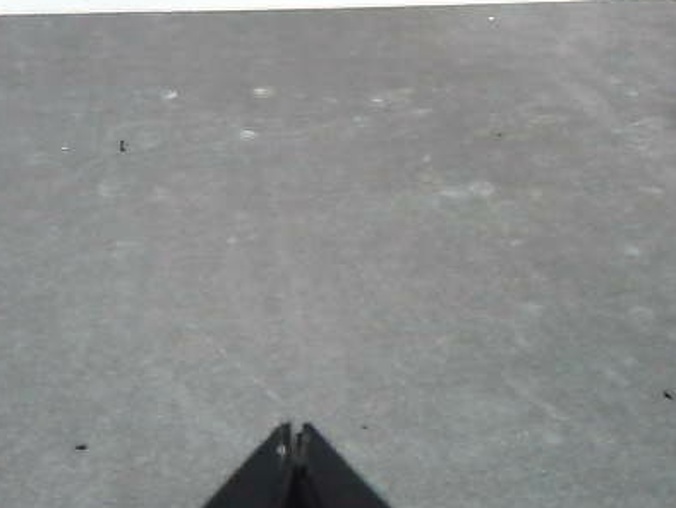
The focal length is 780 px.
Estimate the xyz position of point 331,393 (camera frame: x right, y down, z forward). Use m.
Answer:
(-0.002, 0.053, 0.293)

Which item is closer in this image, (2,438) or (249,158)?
(2,438)

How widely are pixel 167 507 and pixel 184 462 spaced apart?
19 mm

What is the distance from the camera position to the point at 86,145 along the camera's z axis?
0.468m

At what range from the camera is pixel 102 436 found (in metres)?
0.267

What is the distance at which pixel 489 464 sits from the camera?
0.876ft

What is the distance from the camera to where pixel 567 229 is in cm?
40.4

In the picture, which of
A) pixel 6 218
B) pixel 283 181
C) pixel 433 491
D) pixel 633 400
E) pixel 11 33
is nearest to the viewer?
pixel 433 491

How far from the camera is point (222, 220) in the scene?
39.8 centimetres

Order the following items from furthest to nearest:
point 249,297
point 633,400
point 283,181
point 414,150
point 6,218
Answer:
point 414,150, point 283,181, point 6,218, point 249,297, point 633,400

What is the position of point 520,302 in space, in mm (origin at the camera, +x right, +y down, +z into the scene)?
(80, 22, 348)

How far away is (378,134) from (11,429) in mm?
301

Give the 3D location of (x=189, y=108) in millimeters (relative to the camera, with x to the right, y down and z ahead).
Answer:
(-99, -97, 520)

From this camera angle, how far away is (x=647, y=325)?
0.338 meters

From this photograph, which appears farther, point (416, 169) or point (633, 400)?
point (416, 169)

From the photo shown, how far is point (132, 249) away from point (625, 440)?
230 millimetres

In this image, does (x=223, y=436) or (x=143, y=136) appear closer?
(x=223, y=436)

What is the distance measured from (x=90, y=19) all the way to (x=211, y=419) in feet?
1.640

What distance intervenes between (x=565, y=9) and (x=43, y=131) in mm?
488

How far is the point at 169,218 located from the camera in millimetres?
398

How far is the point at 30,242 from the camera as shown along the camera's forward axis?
0.373 meters

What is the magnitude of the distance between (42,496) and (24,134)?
294mm

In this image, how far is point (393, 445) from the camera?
272 mm
